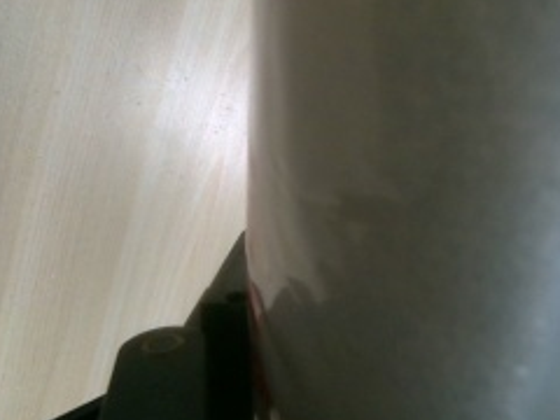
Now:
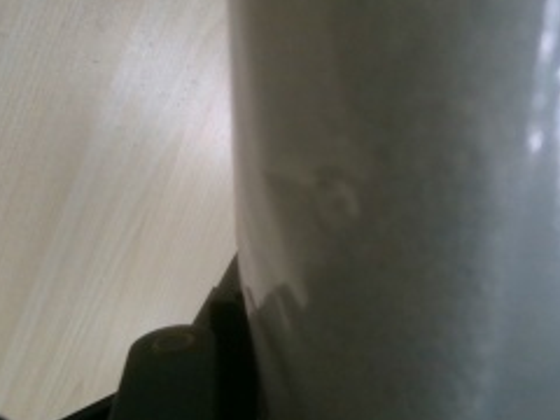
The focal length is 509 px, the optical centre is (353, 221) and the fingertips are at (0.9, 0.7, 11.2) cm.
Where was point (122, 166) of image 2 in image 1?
[171, 198]
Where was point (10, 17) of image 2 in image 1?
[62, 74]
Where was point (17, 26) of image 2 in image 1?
[68, 82]
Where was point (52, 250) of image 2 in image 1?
[118, 285]
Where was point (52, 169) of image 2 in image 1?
[110, 209]
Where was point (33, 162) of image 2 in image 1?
[94, 205]
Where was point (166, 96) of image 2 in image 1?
[205, 126]
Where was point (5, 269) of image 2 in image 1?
[80, 307]
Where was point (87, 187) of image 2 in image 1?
[143, 222]
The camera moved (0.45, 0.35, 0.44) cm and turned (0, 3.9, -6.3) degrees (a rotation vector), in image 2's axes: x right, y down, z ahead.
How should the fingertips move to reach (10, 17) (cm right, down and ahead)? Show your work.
In image 1: (62, 74)
Lens distortion: small
With the camera's turn undone = (62, 74) rotated by (0, -3.9, 6.3) degrees = (33, 34)
Disparity in x = 33 - 10 = 23 px
Pixels from centre = 33 - 353 = -320 px
Depth = (focal length · move right - pixels from centre · move ahead) / disparity = (509 · 0.45 - (-320) · 0.44) / 23 = (229.05 - (-140.8)) / 23 = 369.85 / 23 = 16.1 cm
Right of the camera ≈ -11.0 cm
Down from the camera ≈ -6.5 cm
From the fingertips = (right, down, depth) - fingertips = (-11.0, -6.5, 16.1) - (0.9, 0.7, 11.2) = (-11.9, -7.2, 4.9) cm
Would closing now pinch that exact spot? no
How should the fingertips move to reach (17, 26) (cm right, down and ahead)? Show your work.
In image 1: (68, 82)
Lens distortion: small
With the camera's turn undone = (68, 82) rotated by (0, -3.9, 6.3) degrees = (39, 43)
Disparity in x = 39 - 17 = 22 px
Pixels from centre = 39 - 353 = -314 px
Depth = (focal length · move right - pixels from centre · move ahead) / disparity = (509 · 0.45 - (-314) · 0.44) / 22 = (229.05 - (-138.16)) / 22 = 367.21 / 22 = 16.7 cm
Right of the camera ≈ -11.2 cm
Down from the camera ≈ -6.5 cm
From the fingertips = (right, down, depth) - fingertips = (-11.2, -6.5, 16.7) - (0.9, 0.7, 11.2) = (-12.1, -7.2, 5.5) cm
Would closing now pinch that exact spot? no
